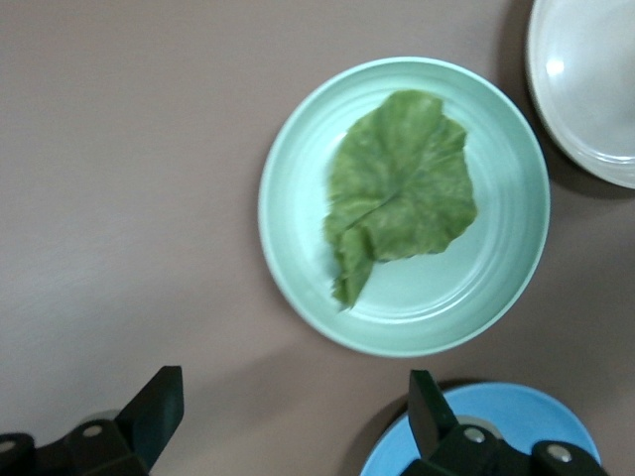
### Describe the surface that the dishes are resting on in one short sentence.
The dishes are on a plain, smooth greyish-brown surface.

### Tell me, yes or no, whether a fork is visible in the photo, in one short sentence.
No, there is no fork visible in the photo.

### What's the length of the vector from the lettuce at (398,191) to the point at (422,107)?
5.8 cm

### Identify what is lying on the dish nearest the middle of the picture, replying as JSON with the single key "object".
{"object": "green lettuce leaf"}

